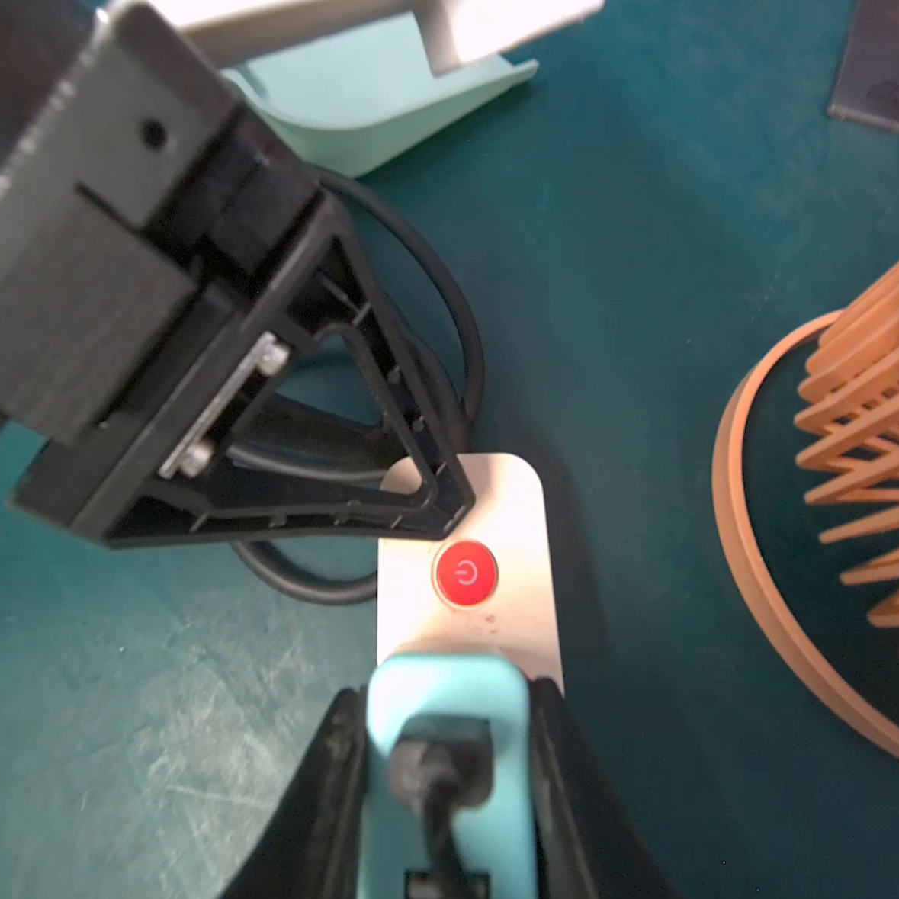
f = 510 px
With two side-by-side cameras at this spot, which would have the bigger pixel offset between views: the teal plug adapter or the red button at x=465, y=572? The teal plug adapter.
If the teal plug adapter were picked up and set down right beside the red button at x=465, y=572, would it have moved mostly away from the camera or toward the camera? Away from the camera.
